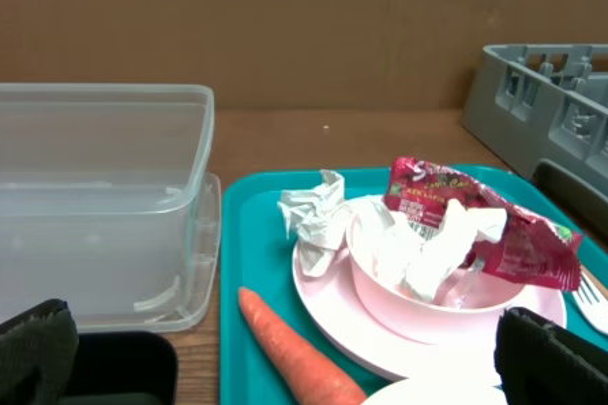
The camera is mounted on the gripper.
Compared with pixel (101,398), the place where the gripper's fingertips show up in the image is higher.
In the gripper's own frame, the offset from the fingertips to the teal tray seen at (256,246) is 2.5 centimeters to the left, 14.6 centimeters down and 22.9 centimeters forward.
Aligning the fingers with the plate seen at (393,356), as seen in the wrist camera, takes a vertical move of 13.8 centimeters down.
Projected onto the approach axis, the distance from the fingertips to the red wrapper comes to 14.4 centimeters.
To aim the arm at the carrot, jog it 2.2 centimeters to the right and 13.2 centimeters down.
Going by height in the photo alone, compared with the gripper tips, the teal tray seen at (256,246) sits higher.
